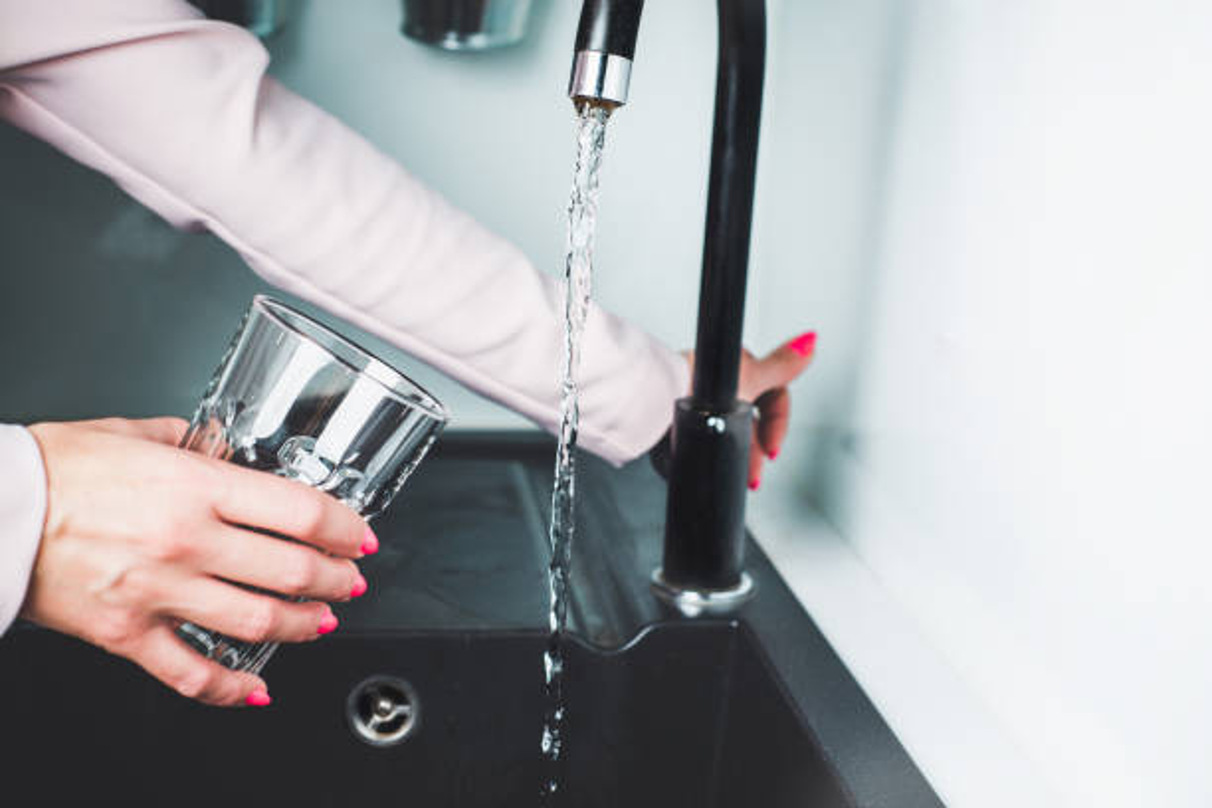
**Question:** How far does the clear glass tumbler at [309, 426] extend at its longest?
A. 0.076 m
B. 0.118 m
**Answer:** B.

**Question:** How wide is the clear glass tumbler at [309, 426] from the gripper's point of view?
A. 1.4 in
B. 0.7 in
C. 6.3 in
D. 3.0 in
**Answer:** D.

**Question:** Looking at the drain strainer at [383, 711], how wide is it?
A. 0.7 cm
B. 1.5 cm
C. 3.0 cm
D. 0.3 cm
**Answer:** C.

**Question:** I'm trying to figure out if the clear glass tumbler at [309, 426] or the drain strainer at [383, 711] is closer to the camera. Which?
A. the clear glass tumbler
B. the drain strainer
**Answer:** A.

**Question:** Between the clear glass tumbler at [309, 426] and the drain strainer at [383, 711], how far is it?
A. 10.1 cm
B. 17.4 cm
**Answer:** B.

